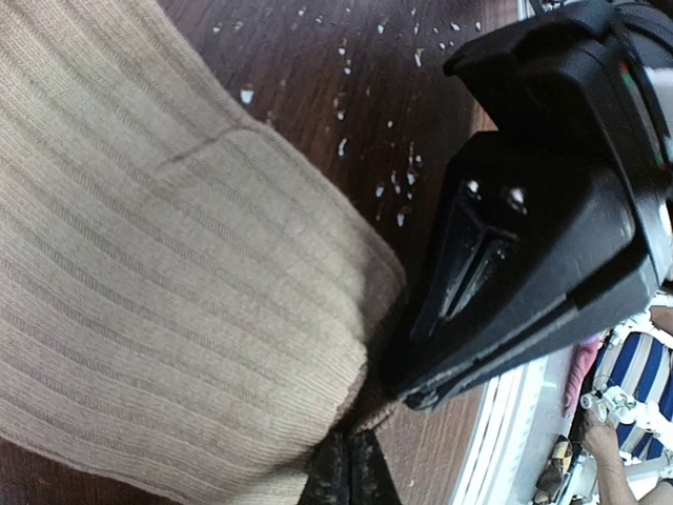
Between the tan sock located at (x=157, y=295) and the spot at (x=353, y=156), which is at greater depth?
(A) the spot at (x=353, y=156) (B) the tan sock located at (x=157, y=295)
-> A
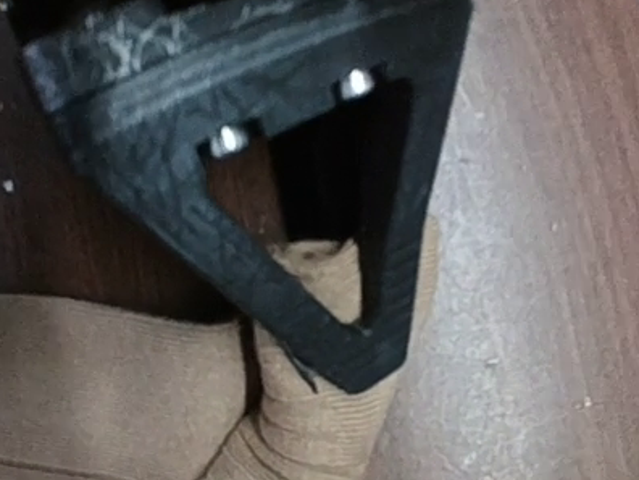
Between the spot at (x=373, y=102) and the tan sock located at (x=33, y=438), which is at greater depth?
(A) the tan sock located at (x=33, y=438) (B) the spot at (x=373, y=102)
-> A
